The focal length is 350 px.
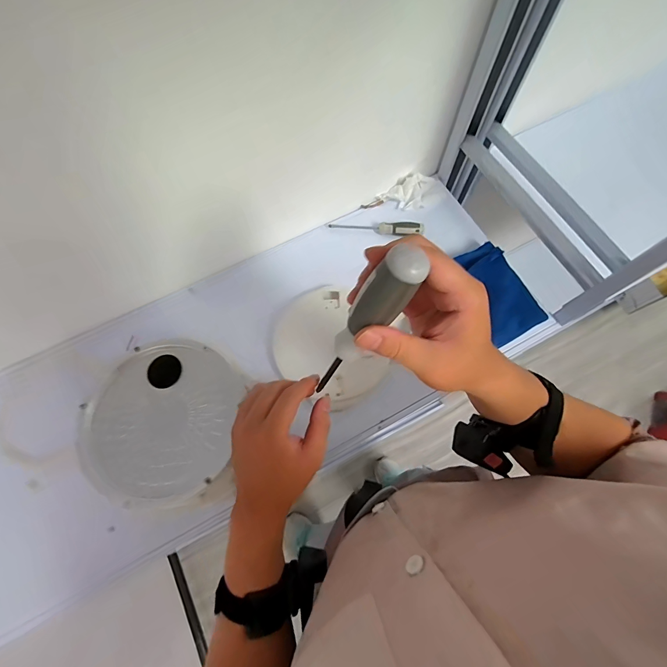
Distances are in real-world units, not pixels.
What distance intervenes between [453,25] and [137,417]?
0.711m

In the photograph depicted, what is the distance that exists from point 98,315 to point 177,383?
61.7 centimetres

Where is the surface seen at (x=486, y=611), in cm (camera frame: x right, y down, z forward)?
(8.9, 16.2, 20.5)

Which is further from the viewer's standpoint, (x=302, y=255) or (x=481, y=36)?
(x=302, y=255)

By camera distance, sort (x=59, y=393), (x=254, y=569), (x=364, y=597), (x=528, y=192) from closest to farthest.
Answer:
(x=364, y=597) < (x=254, y=569) < (x=528, y=192) < (x=59, y=393)

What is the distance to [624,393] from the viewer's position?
5.594 ft

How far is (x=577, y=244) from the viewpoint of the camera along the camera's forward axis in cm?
60.2

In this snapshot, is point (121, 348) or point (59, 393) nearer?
point (121, 348)

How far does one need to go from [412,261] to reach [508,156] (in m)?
0.622

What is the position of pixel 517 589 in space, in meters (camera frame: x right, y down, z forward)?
(0.109, 0.152, 0.209)

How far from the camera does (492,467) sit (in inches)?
13.60

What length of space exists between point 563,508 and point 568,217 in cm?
54.4

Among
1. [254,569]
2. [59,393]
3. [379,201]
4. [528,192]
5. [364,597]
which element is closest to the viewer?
[364,597]

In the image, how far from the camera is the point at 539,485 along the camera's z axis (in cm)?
28.9

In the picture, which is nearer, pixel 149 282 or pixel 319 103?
pixel 319 103

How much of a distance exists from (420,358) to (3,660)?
84.1 cm

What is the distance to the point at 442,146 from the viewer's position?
69.3cm

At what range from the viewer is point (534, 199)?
2.082 feet

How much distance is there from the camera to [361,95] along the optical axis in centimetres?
67.4

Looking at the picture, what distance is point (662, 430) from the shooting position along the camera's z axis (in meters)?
1.440

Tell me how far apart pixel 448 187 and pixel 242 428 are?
69.4cm

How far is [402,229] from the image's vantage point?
69.6cm

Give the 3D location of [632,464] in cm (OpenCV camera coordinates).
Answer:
(26.2, 11.4, 30.8)
